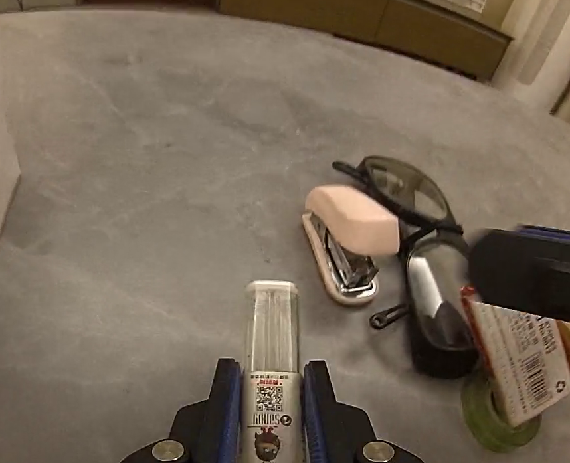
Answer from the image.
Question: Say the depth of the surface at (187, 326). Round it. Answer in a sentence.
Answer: It's roughly 17 cm from the lens.

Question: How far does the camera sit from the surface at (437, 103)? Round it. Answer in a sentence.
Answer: I'd say 41 cm.

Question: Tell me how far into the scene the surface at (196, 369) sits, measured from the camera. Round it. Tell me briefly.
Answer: Estimated at 15 cm.

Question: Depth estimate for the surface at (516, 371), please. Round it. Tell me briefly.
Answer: About 16 cm.

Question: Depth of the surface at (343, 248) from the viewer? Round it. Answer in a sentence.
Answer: It's about 19 cm away.

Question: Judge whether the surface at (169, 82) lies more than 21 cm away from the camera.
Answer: Yes.

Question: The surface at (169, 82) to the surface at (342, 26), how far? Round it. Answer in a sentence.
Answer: I get 125 cm.

